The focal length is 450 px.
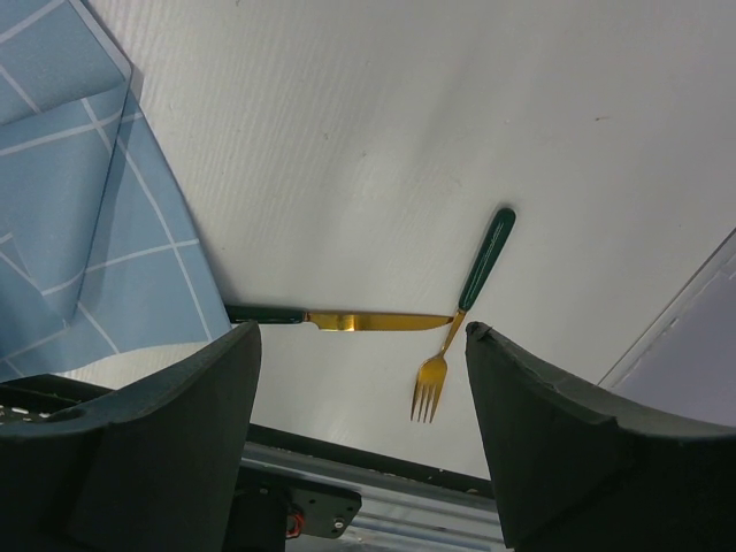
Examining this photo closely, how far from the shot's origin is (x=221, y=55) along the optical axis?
0.813ft

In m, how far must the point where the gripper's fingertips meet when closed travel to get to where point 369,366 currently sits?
0.225

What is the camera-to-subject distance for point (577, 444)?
0.071 meters

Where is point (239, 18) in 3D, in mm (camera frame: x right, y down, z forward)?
(-69, -139, 240)

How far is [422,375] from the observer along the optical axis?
0.373 metres

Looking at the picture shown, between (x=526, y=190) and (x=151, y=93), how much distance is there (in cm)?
24.0

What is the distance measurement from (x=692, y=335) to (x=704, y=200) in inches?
4.94

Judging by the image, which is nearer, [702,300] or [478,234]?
[478,234]

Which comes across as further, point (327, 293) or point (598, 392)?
point (327, 293)

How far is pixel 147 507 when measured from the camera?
73 mm

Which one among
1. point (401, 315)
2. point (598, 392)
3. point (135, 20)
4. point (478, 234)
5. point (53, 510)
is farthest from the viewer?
point (401, 315)

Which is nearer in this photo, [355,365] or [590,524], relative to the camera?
[590,524]

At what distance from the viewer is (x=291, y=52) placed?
9.84 inches

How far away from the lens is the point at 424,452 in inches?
16.73

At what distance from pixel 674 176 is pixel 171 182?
1.094 ft

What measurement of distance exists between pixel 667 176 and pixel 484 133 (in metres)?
0.135

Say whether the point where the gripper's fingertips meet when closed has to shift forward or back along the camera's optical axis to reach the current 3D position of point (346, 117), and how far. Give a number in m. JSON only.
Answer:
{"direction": "forward", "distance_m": 0.120}

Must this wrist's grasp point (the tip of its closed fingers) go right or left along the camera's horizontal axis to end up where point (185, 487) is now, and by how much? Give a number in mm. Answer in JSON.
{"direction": "left", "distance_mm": 34}

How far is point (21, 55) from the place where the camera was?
23.9cm

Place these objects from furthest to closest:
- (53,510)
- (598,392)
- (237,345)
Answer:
(237,345)
(598,392)
(53,510)

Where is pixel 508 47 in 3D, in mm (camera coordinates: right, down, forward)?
(81, -132, 257)

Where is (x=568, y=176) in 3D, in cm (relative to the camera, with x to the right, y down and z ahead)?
(13.4, -6.7, 29.8)

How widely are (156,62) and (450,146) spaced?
0.580 ft

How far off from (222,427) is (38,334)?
299mm

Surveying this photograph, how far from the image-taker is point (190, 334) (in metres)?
0.337

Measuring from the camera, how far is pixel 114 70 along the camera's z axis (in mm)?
247

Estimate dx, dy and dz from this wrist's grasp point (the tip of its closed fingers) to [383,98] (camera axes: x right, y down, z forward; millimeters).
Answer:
(11, -123, 116)
